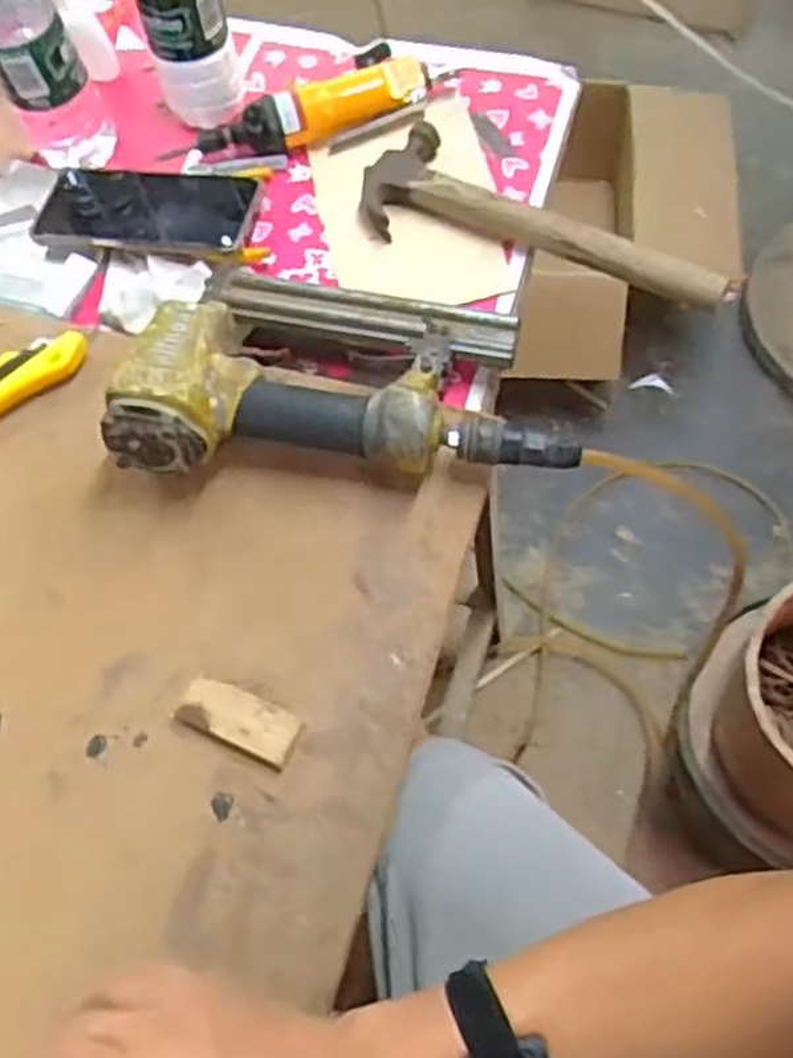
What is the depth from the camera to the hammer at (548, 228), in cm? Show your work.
Edges: (402, 148), (716, 306)
True size across the line of sight ≈ 25.2 cm
Size in the image = √((716 - 402)² + (306 - 148)²) = 352 px
Focal length ≈ 940 px
Distance from the camera = focal length × true size / size in the image = 940 × 25.2 / 352 = 67.3 cm
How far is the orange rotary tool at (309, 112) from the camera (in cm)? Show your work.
Edges: (207, 154), (447, 70)
True size across the line of sight ≈ 19.0 cm
Size in the image = √((447 - 207)² + (154 - 70)²) = 254 px
Distance from the camera = focal length × true size / size in the image = 940 × 19.0 / 254 = 70.3 cm
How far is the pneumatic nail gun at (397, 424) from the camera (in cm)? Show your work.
Edges: (102, 442), (578, 444)
True size across the line of sight ≈ 30.0 cm
Size in the image = √((578 - 102)² + (444 - 442)²) = 476 px
Distance from the camera = focal length × true size / size in the image = 940 × 30.0 / 476 = 59.2 cm
